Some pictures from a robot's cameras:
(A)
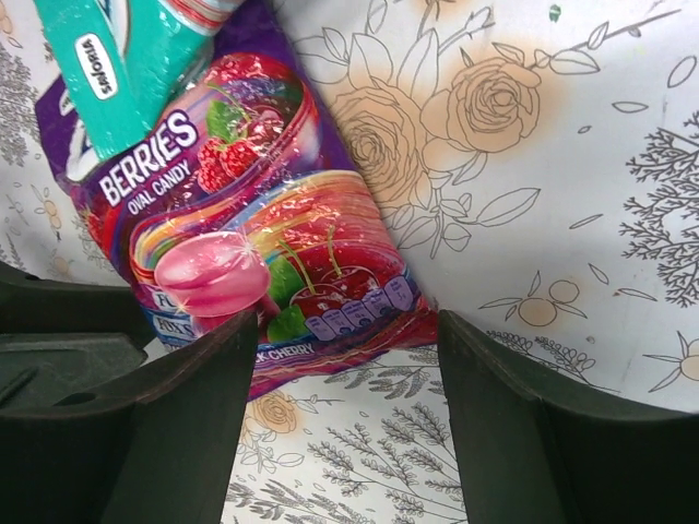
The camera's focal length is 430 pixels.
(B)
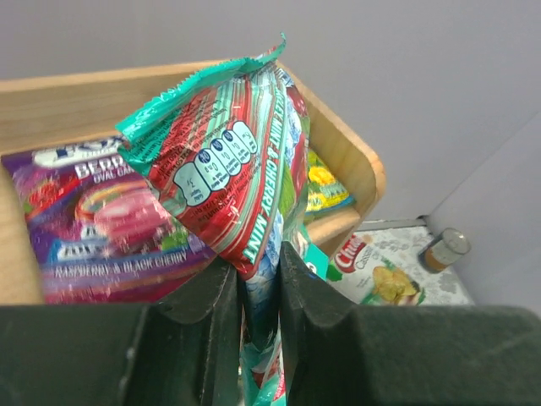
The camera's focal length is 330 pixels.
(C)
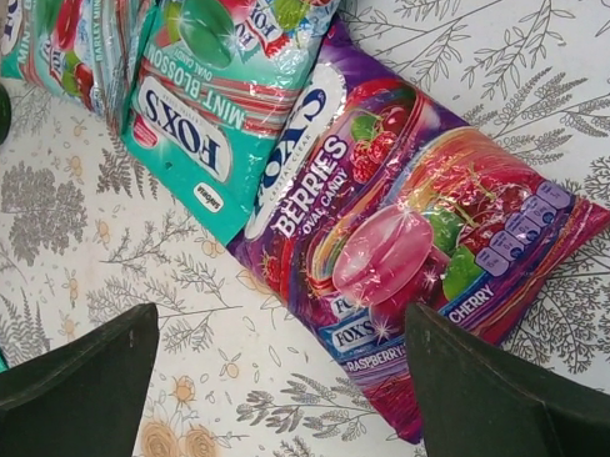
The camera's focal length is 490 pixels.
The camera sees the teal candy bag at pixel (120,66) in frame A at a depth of 135 mm.
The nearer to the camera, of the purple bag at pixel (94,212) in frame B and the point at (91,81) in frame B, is the purple bag at pixel (94,212) in frame B.
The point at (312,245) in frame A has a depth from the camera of 141 mm.
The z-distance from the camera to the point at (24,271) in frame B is 213 mm.
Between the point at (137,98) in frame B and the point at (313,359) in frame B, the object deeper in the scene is the point at (137,98) in frame B.
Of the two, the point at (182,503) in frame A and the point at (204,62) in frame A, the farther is the point at (204,62) in frame A.
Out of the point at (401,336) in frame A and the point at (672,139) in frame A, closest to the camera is the point at (672,139) in frame A.
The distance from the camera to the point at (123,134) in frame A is 145 mm.
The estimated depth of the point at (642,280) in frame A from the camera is 123 mm.
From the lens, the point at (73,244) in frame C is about 379 mm away.
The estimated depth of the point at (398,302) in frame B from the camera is 686 mm.
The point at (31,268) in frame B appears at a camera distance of 215 mm.
